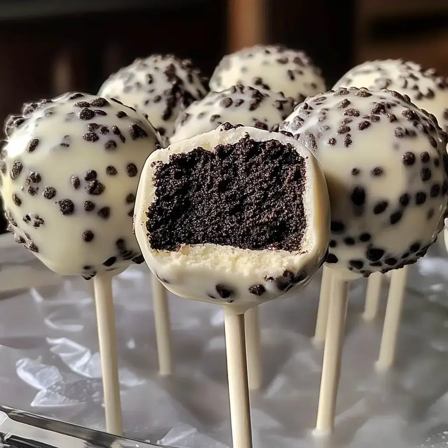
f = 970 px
Input: Can you estimate how wide the round cake ball near (x=232, y=215) actually is? [centimetres] Just the number.
Output: 4.1
Input: Before I do anything, I need to know how wide the wooden lollipop stick near (x=108, y=351) is. [centimetres] Just the number.
Output: 0.4
Input: Length of the cake pop near (x=161, y=110)? [centimetres] Just the number.
Output: 9.7
Input: Looking at this photo, what's the depth of the round cake ball near (x=232, y=215)? [centimetres] Just the number.
Output: 20.5
Input: the chocolate cake interior or the cake pop near (x=161, y=110) nearer to camera
Output: chocolate cake interior
